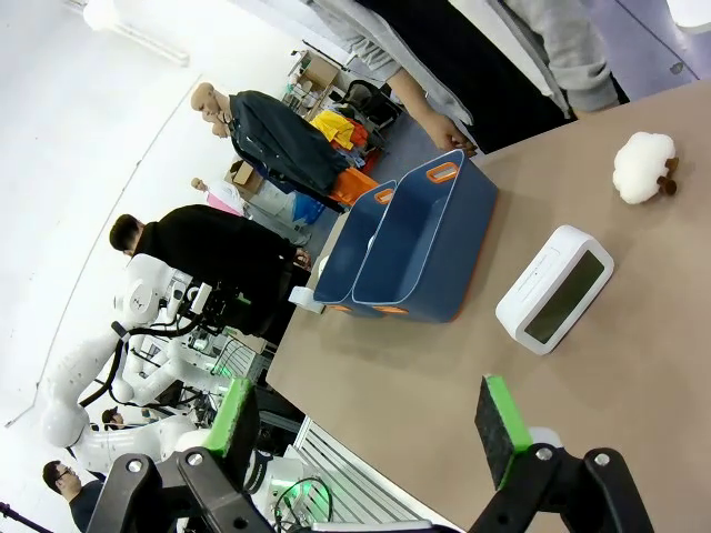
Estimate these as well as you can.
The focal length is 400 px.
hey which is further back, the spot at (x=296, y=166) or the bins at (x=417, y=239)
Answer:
the spot at (x=296, y=166)
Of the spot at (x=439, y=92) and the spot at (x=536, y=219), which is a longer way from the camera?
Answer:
the spot at (x=439, y=92)
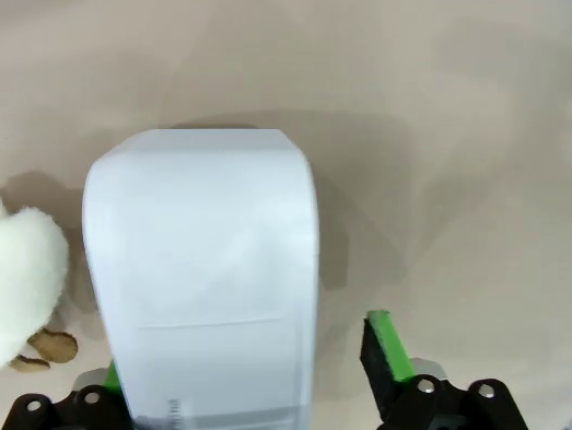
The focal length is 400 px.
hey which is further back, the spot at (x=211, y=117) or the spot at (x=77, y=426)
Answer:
the spot at (x=211, y=117)
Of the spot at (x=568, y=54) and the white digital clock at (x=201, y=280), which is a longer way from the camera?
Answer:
the spot at (x=568, y=54)
